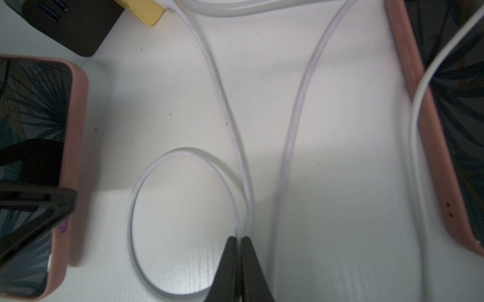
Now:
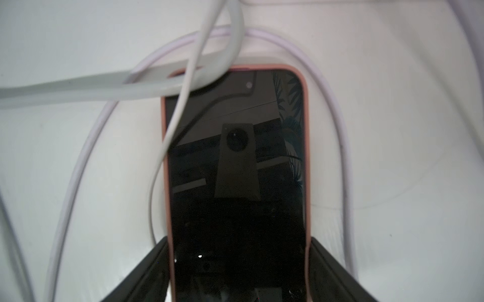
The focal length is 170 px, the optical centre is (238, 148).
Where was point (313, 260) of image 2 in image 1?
on the gripper
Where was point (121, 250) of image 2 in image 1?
[317, 136]
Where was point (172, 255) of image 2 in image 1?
moved
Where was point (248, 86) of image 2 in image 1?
out of view
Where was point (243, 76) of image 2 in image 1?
out of view
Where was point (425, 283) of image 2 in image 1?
out of view
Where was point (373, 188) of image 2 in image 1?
out of view
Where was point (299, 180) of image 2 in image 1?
moved
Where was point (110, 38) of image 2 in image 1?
out of view
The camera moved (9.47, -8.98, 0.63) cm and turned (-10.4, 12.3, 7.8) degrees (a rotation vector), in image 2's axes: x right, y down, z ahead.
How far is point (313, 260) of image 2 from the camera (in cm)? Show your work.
In image 1: it moves with the camera, so can't triangulate
Depth ≈ 8.2 cm
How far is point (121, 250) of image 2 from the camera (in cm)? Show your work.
In image 1: (317, 136)
Lens distortion: small, but non-square pixels can throw off triangulation
Depth ≈ 10.4 cm
